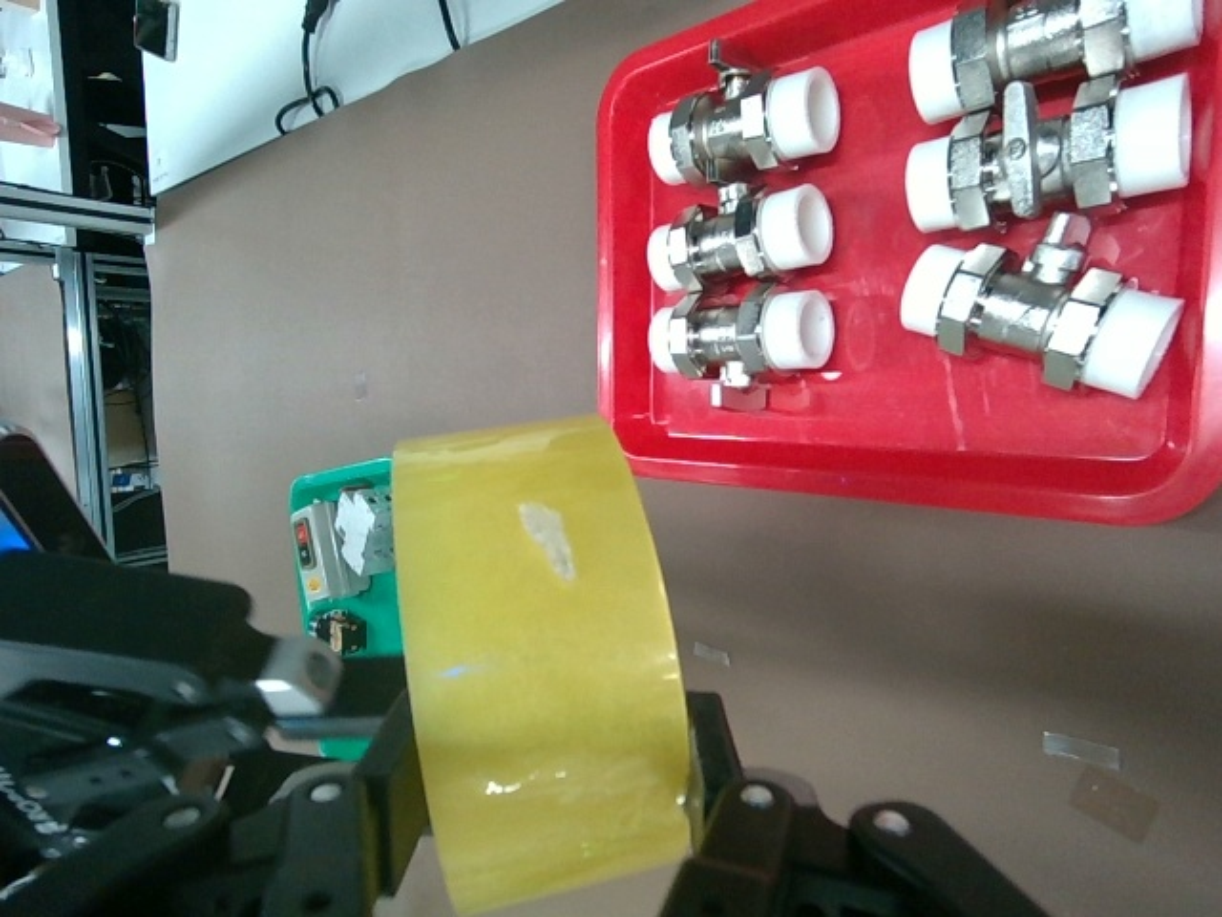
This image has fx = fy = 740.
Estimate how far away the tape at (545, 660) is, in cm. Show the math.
Physical span ≈ 4.7 cm
Edges: (409, 682), (676, 641)
Span in pixels = √((676 - 409)² + (682 - 641)²) = 270 px
Distance = focal length × physical span / span in pixels = 740 × 4.7 / 270 = 12.9 cm
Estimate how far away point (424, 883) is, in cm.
75.4
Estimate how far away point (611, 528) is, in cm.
14.1
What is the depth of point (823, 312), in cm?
38.9
